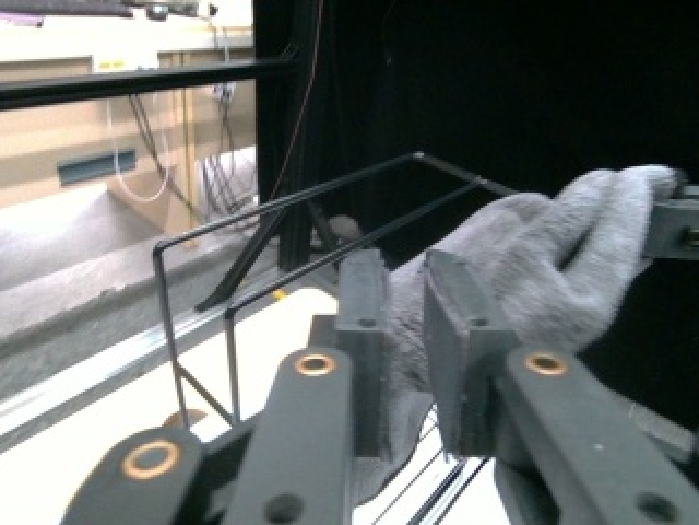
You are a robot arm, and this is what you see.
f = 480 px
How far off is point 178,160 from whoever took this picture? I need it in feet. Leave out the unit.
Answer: 5.0
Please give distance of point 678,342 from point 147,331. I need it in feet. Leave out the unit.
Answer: 4.6
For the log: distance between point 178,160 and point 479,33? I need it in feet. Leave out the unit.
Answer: 3.2
